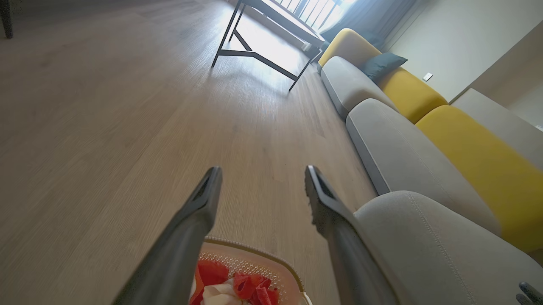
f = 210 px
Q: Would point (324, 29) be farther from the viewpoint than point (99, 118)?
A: Yep
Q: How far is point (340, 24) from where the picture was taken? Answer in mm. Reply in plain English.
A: Seen from the camera, point (340, 24) lies at a depth of 3092 millimetres.
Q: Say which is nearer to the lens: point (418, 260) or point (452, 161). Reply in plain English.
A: Depth-wise, of point (418, 260) and point (452, 161), the nearer is point (418, 260).
